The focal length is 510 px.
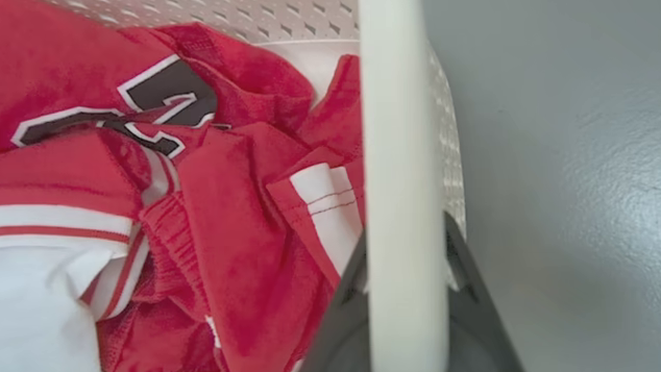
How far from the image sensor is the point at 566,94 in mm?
206

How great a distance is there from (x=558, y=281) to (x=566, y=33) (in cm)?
10.6

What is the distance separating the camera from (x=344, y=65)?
8.19 inches

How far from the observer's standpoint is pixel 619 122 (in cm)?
19.7

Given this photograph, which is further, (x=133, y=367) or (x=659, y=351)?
(x=133, y=367)

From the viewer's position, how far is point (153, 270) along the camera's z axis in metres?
0.225

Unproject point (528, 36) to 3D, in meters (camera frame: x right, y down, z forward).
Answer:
(0.086, -0.065, 0.213)

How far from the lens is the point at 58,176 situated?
0.213 meters

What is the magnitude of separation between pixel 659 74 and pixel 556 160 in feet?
0.174

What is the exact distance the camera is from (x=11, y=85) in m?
0.206

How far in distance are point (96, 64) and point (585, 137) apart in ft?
0.664

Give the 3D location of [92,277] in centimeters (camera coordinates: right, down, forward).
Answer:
(-9.3, 3.6, 21.3)

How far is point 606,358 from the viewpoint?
0.198m

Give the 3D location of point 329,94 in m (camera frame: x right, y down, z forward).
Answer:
(0.001, -0.038, 0.213)

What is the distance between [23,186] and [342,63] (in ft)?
0.437

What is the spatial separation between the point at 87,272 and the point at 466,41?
7.30 inches

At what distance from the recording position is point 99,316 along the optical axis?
0.737 feet

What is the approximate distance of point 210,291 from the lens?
0.665 feet

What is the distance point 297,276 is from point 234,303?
27 millimetres
